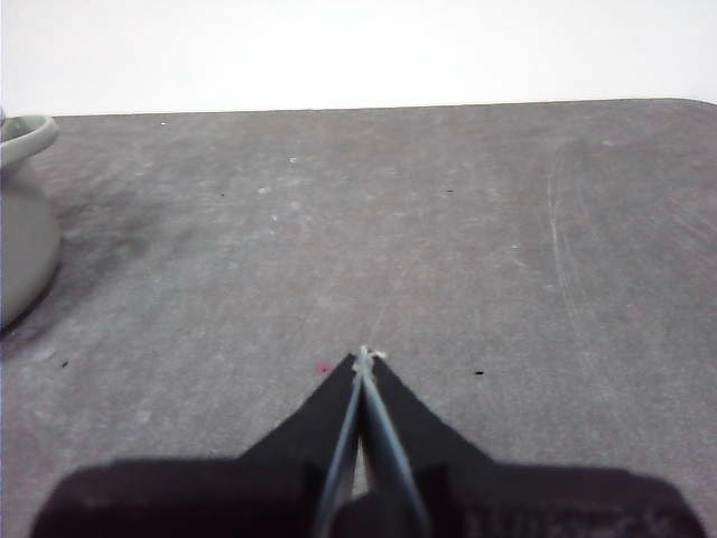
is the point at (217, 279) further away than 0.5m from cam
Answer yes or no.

no

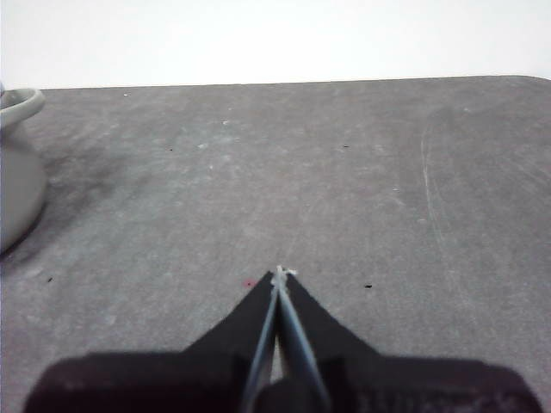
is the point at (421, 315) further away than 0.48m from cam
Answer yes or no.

no

